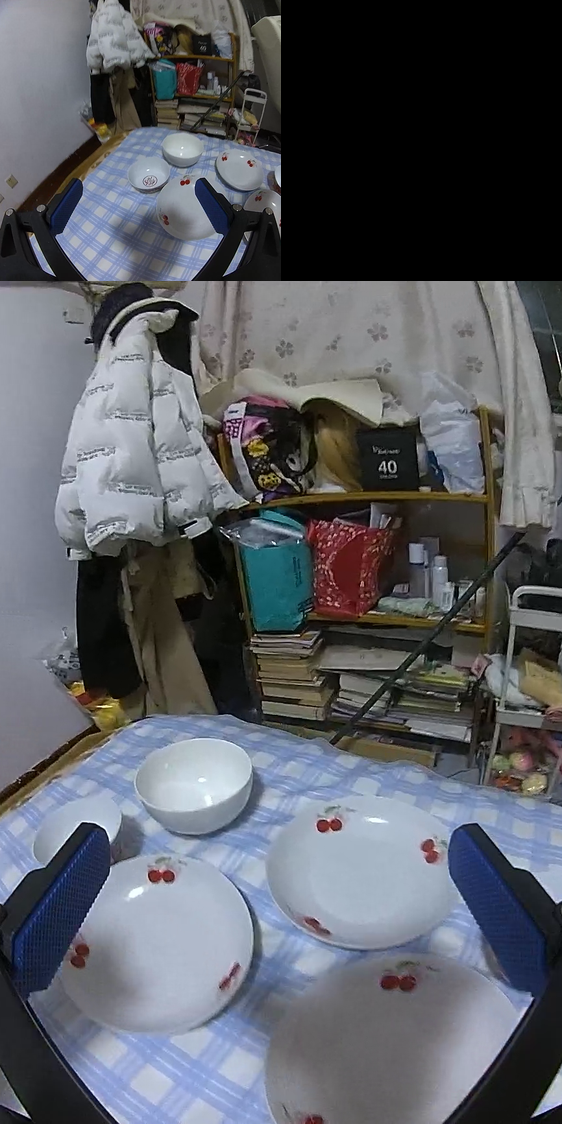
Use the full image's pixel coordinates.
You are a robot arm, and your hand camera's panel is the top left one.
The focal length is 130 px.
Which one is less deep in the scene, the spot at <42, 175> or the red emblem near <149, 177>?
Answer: The red emblem near <149, 177> is the nearer one.
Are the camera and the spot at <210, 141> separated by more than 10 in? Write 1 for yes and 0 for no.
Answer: 1
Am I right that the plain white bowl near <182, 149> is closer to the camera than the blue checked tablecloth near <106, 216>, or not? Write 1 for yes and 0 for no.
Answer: 0
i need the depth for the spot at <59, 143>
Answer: It's 101 cm away.
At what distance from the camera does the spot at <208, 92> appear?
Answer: 92 cm or so.
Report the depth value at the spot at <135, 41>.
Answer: It's about 76 cm away.
